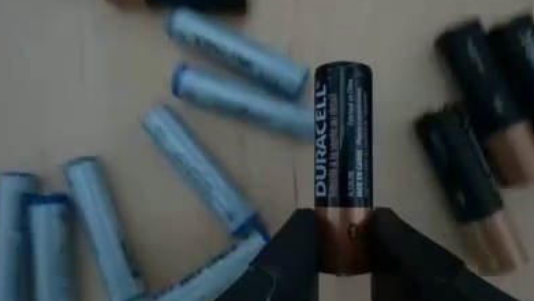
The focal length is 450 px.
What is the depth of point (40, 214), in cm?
12.3
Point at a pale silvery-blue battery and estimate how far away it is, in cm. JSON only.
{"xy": [17, 185], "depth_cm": 12.6}
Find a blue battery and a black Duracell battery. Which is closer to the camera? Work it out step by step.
Blue battery: at (197, 164), depth ≈ 12.7 cm
Black Duracell battery: at (342, 81), depth ≈ 10.0 cm
Depths: 10.0 < 12.7
Closer to the camera: black Duracell battery
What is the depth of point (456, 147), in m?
0.121
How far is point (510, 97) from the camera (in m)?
0.121
